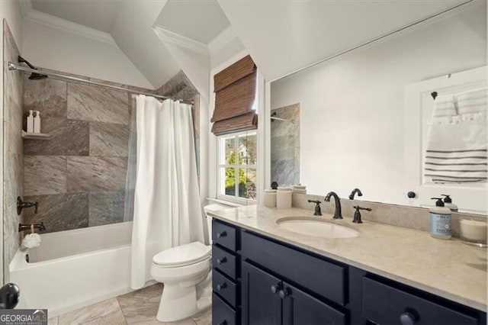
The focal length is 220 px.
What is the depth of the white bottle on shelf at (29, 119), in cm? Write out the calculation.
Opposite edges: (30, 109), (29, 133)
Actual size ≈ 22.7 cm
Size in the image = √((30 − 29)² + (133 − 109)²) = 24 px
Distance from the camera = focal length × actual size ÷ size in the image = 220 × 22.7 ÷ 24 = 208.1 cm
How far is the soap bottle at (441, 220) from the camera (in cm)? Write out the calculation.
Opposite edges: (440, 197), (440, 238)
Actual size ≈ 16.1 cm
Size in the image = 238 − 197 = 41 px
Distance from the camera = focal length × actual size ÷ size in the image = 220 × 16.1 ÷ 41 = 86.4 cm
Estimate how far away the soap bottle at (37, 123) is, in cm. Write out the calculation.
Opposite edges: (37, 110), (37, 133)
Actual size ≈ 22.8 cm
Size in the image = 133 − 110 = 23 px
Distance from the camera = focal length × actual size ÷ size in the image = 220 × 22.8 ÷ 23 = 218.1 cm
